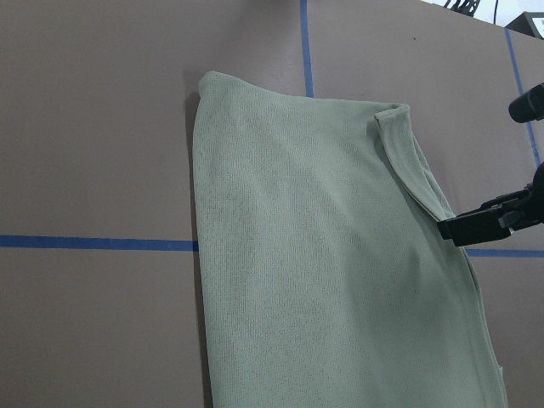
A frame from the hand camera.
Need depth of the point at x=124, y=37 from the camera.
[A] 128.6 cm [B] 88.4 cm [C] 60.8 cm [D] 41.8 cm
D
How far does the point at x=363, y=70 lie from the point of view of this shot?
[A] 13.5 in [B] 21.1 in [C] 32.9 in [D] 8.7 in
B
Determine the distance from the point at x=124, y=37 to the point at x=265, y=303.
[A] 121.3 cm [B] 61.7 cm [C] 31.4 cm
C
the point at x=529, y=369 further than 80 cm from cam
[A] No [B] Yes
A
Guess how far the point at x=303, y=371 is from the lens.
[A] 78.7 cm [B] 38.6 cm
B
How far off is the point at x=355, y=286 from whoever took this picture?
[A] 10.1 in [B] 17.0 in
B
